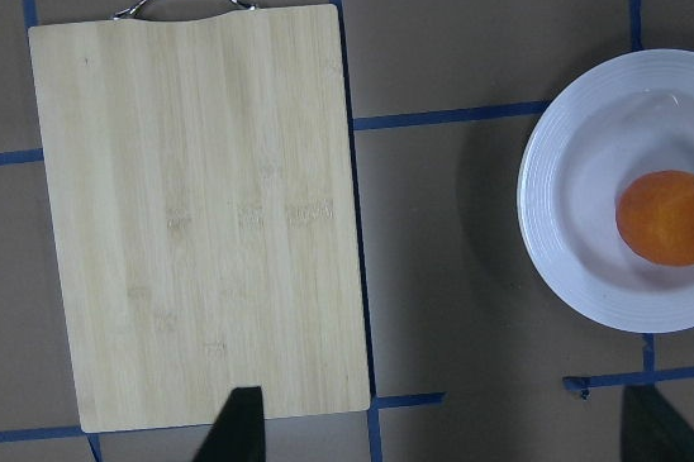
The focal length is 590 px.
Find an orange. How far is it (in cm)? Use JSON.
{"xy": [671, 217], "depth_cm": 42.1}
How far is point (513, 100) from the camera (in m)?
0.481
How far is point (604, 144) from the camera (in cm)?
47.5
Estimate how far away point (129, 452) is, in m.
0.501
